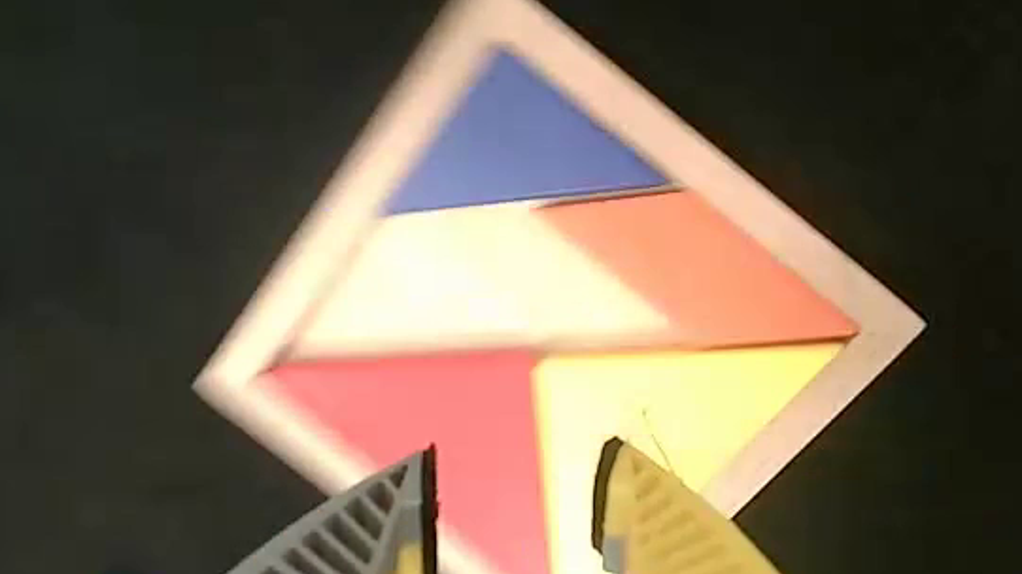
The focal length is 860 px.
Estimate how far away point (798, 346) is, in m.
0.210
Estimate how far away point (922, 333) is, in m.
0.205
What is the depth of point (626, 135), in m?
0.208
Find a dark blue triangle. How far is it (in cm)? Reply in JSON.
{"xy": [509, 140], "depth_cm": 21.3}
